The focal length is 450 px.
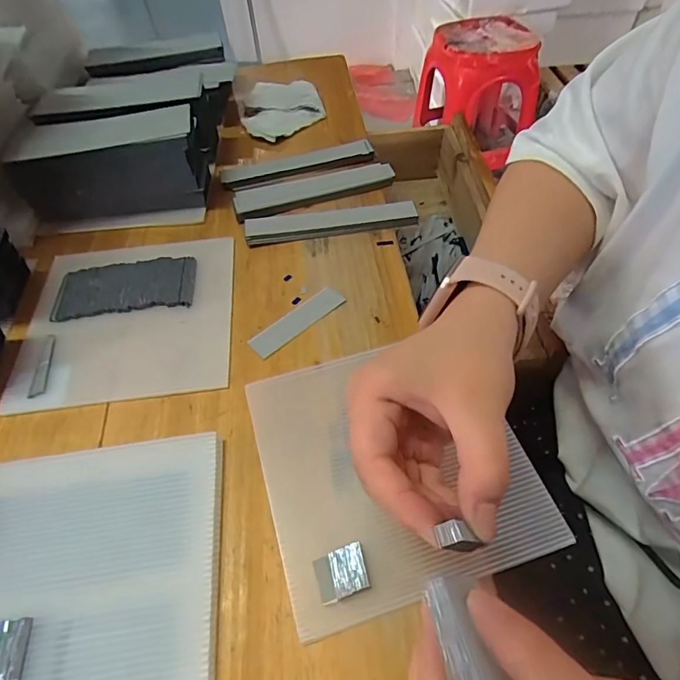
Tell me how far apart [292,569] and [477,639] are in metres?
0.118

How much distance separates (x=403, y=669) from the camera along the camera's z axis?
222 mm

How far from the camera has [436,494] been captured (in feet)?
0.674

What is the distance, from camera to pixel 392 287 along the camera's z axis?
372 millimetres

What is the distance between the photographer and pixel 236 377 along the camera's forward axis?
32.6 centimetres

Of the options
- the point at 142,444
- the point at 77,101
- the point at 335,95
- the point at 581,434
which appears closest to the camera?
the point at 142,444

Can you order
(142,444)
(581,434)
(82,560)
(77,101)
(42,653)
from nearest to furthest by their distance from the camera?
(42,653)
(82,560)
(142,444)
(581,434)
(77,101)

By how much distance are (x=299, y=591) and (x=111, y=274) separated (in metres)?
0.291

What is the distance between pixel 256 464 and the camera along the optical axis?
11.25 inches

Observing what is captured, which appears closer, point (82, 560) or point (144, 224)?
point (82, 560)

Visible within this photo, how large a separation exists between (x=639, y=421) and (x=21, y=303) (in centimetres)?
46.0

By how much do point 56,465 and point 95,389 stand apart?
2.31 inches

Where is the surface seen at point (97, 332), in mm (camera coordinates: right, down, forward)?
(-187, -6, 353)

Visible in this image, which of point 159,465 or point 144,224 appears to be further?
point 144,224

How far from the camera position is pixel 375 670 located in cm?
22.2

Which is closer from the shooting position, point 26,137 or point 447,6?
point 26,137

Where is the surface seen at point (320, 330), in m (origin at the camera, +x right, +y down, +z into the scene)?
(-0.015, -0.007, 0.348)

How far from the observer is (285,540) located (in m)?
0.255

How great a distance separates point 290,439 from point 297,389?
38 millimetres

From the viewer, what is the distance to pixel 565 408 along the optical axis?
40.3 cm

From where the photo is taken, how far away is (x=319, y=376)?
12.61 inches

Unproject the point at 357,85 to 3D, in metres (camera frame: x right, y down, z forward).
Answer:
(0.085, -1.243, 2.212)

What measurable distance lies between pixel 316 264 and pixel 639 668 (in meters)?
0.408
